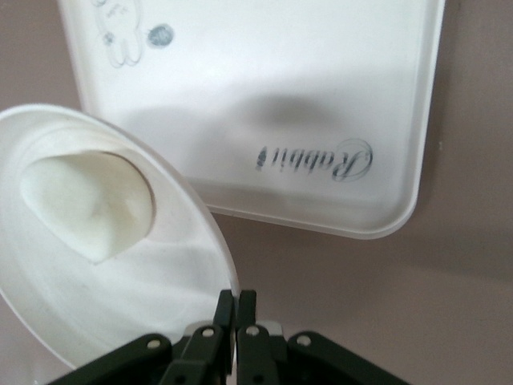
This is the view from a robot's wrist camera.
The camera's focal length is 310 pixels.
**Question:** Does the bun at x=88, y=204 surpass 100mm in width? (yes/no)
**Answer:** No

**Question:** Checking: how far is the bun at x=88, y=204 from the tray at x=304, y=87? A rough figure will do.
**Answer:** They're about 15cm apart.

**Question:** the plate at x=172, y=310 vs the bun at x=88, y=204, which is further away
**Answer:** The more distant is the plate.

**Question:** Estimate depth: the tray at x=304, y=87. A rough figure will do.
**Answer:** Maybe 21cm.

